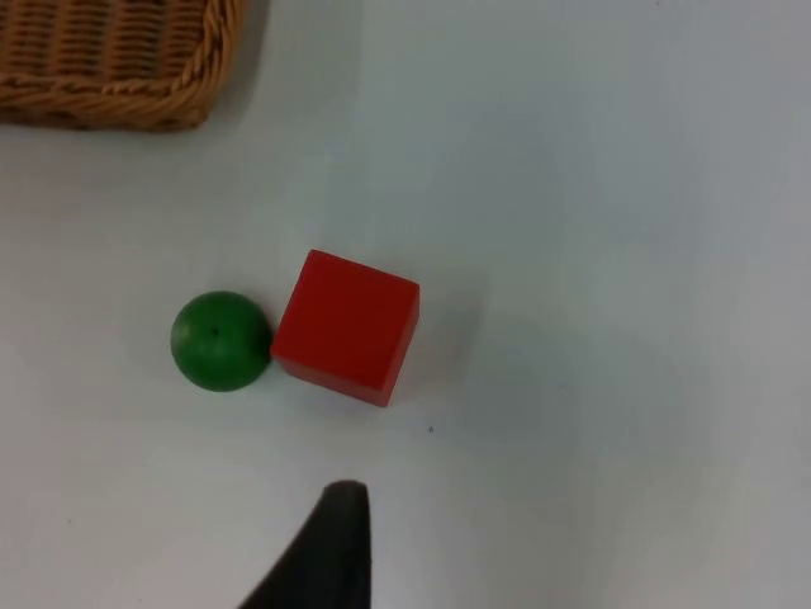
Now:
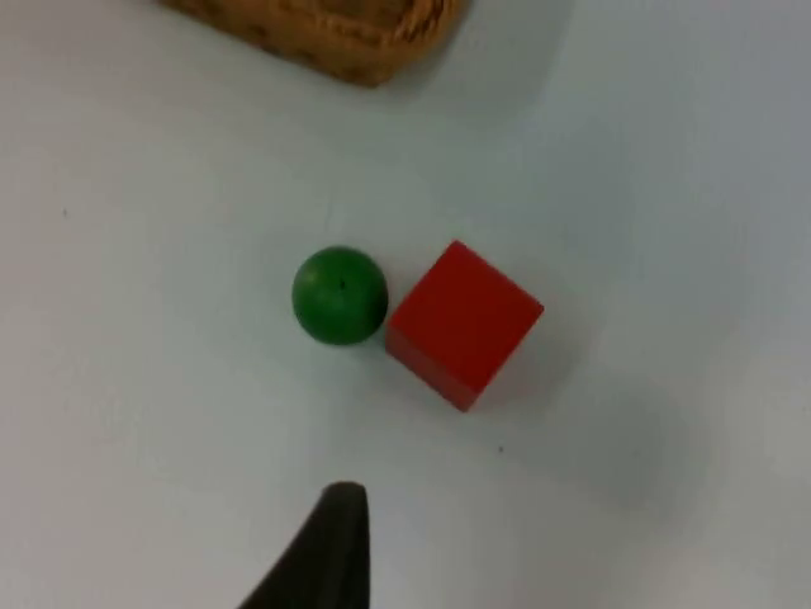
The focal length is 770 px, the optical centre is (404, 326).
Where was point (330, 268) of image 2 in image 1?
[200, 319]
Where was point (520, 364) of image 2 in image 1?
[422, 343]
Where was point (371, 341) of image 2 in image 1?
[271, 372]
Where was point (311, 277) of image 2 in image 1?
[184, 333]
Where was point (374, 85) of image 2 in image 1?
[194, 125]
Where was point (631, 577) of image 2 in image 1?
[589, 505]
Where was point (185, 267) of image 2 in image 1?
[69, 364]
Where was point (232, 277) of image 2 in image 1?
[118, 358]
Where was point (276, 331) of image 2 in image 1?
[179, 395]
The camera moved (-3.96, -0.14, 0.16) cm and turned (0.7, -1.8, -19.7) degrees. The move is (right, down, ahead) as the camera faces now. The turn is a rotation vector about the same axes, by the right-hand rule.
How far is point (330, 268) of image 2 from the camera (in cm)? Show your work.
In image 1: (200, 319)
Lens distortion: small
Without the rotation = (200, 319) rotated by (-0.7, 1.8, 19.7) degrees = (238, 265)
Disparity in x = 238 - 330 = -92 px
Pixels from centre = 238 - 404 = -166 px
Depth = (focal length * move right - pixels from centre * move ahead) / disparity = (770 * (-3.96) - (-166) * 0.16) / (-92) = (-3049.2 - (-26.56)) / (-92) = -3022.64 / (-92) = 32.9 cm
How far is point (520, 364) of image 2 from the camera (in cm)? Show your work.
In image 1: (422, 343)
Lens distortion: small
Without the rotation = (422, 343) rotated by (-0.7, 1.8, 19.7) degrees = (437, 361)
Disparity in x = 437 - 520 = -83 px
Pixels from centre = 437 - 404 = 33 px
Depth = (focal length * move right - pixels from centre * move ahead) / disparity = (770 * (-3.96) - 33 * 0.16) / (-83) = (-3049.2 - 5.28) / (-83) = -3054.48 / (-83) = 36.8 cm
